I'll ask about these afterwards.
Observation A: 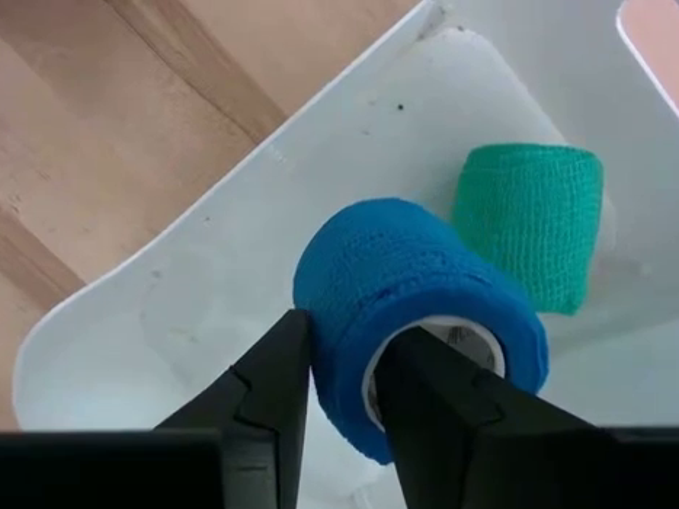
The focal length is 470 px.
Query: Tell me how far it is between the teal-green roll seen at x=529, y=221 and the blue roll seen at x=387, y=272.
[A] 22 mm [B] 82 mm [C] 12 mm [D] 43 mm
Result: [B] 82 mm
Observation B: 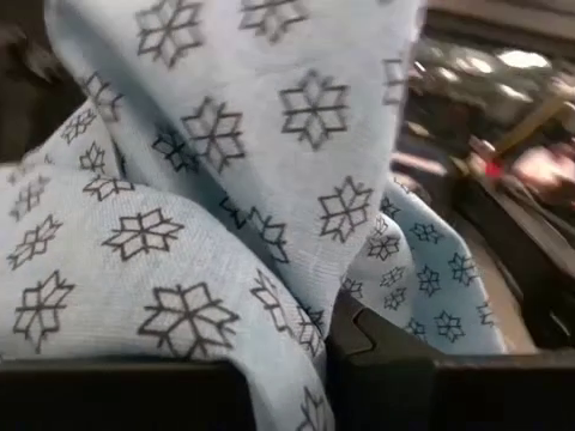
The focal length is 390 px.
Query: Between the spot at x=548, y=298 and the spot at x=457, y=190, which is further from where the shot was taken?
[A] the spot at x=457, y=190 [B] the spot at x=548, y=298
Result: [A] the spot at x=457, y=190
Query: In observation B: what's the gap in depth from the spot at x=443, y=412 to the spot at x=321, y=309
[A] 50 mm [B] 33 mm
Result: [B] 33 mm
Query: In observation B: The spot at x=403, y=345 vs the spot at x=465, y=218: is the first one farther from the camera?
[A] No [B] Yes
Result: [A] No
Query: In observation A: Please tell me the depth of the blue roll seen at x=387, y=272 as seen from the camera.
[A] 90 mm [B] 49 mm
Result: [A] 90 mm
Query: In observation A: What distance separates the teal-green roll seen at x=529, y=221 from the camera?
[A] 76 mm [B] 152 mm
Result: [B] 152 mm
